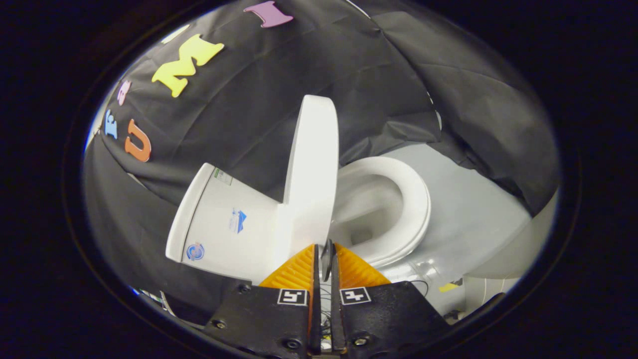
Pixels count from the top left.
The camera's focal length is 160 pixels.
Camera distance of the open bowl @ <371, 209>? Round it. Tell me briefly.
The open bowl @ <371, 209> lies at roughly 22 in from the camera.
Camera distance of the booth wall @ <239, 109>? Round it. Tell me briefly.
The booth wall @ <239, 109> lies at roughly 27 in from the camera.
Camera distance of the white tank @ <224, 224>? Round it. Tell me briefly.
The white tank @ <224, 224> lies at roughly 15 in from the camera.
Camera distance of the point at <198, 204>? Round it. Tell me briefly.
The point at <198, 204> lies at roughly 13 in from the camera.
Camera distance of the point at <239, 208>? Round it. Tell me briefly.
The point at <239, 208> lies at roughly 18 in from the camera.
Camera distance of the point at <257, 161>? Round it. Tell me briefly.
The point at <257, 161> lies at roughly 40 in from the camera.
